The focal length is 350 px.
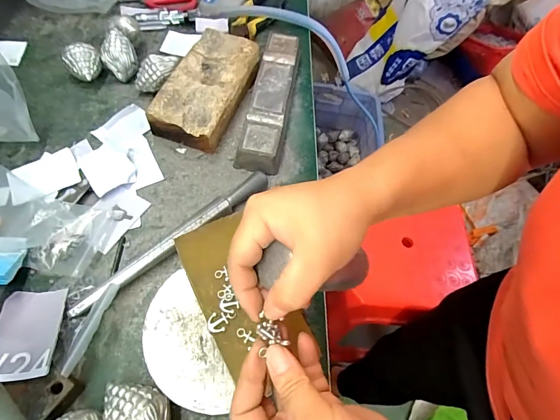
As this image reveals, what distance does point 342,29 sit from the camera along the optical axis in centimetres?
150.4

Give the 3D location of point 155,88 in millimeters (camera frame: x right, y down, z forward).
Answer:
(-170, -167, 478)

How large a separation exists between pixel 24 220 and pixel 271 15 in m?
0.465

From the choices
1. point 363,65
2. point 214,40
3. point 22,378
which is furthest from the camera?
point 363,65

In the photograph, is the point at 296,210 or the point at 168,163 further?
the point at 168,163

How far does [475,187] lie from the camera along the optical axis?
0.900 feet

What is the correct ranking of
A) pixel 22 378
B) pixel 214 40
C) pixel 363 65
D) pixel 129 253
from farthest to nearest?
pixel 363 65 → pixel 214 40 → pixel 129 253 → pixel 22 378

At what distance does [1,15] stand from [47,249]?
463mm

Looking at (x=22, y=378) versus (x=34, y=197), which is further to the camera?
(x=34, y=197)

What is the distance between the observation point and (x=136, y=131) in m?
0.462

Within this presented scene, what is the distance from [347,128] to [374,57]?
0.339 metres

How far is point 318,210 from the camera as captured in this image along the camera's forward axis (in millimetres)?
212

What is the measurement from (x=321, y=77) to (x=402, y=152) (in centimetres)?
149.9

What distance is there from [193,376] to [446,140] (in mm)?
272

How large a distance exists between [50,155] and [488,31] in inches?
71.89

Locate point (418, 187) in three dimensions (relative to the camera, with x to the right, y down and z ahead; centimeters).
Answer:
(9.7, -1.6, 24.3)

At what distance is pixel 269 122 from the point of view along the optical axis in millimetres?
452

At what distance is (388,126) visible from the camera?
154.3cm

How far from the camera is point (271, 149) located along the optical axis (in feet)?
1.398

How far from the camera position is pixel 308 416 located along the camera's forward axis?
0.179 m

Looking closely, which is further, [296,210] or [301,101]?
[301,101]

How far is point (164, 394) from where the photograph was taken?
278 millimetres

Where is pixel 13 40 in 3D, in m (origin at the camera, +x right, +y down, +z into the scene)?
(-0.407, -0.258, 0.529)
